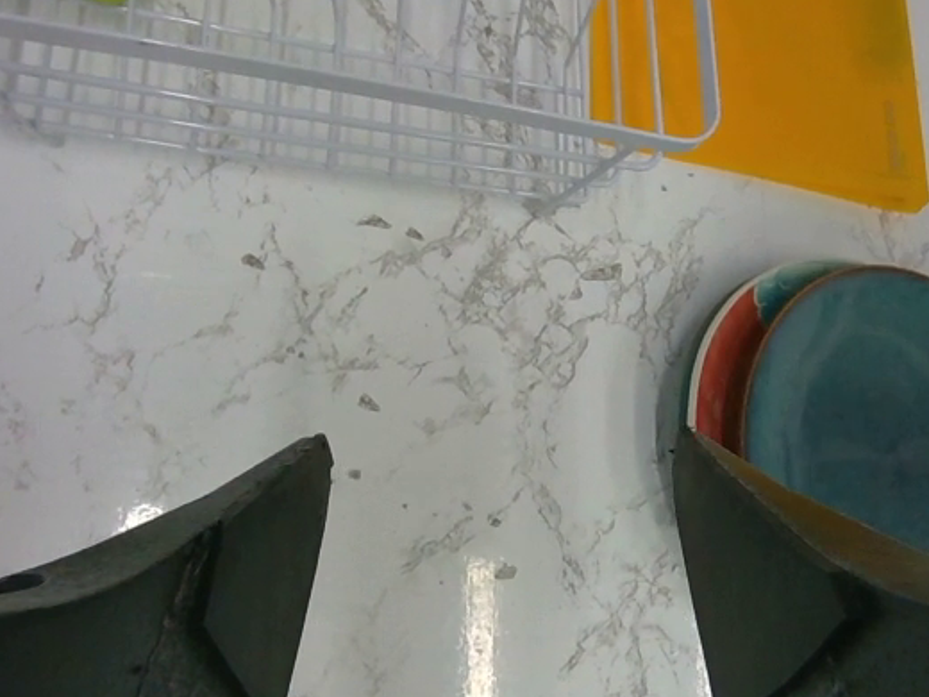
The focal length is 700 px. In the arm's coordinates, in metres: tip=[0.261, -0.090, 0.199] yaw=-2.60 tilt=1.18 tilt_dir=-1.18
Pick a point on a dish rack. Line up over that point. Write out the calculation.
Dish rack: pixel (427, 58)
Where the gripper would land: (366, 510)
Error right in the picture ≈ 0.020 m
Error up in the picture ≈ 0.242 m
Picture right, in the arm's axes = (cos(yaw), sin(yaw)) = (cos(-2.60), sin(-2.60)) = (-0.857, -0.516)
Picture up, in the arm's axes = (-sin(yaw), cos(yaw)) = (0.516, -0.857)
Move = error right * picture right + error up * picture up = 0.020 * (-0.857, -0.516) + 0.242 * (0.516, -0.857) = (0.108, -0.218) m
New position = tip + move = (0.261, -0.090) + (0.108, -0.218) = (0.369, -0.308) m
Length of the move = sqrt(0.108^2 + (-0.218)^2) = 0.243 m
Lined up already (within 0.02 m)? 0.243 >= 0.02, so no
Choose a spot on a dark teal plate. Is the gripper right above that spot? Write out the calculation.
Dark teal plate: pixel (895, 408)
Where the gripper would land: (366, 510)
Error right in the picture ≈ 0.293 m
Error up in the picture ≈ 0.060 m
Picture right, in the arm's axes = (cos(yaw), sin(yaw)) = (cos(-2.60), sin(-2.60)) = (-0.857, -0.516)
Picture up, in the arm's axes = (-sin(yaw), cos(yaw)) = (0.516, -0.857)
Move = error right * picture right + error up * picture up = 0.293 * (-0.857, -0.516) + 0.060 * (0.516, -0.857) = (-0.220, -0.203) m
New position = tip + move = (0.261, -0.090) + (-0.220, -0.203) = (0.041, -0.293) m
Length of the move = sqrt((-0.220)^2 + (-0.203)^2) = 0.299 m
Lined up (within 0.02 m)? 0.299 >= 0.02, so no
